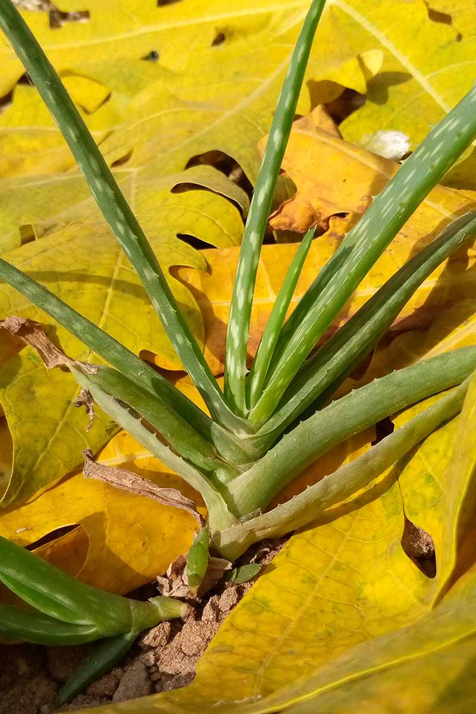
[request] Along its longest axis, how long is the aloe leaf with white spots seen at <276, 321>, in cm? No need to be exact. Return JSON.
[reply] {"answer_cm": 9}
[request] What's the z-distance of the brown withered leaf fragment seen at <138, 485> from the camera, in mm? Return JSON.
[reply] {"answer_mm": 492}
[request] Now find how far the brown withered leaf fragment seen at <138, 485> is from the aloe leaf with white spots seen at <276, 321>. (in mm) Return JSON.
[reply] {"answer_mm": 97}
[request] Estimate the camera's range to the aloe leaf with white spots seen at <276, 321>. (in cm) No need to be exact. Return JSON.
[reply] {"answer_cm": 49}
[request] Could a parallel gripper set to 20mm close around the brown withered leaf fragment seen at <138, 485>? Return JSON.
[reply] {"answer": true}
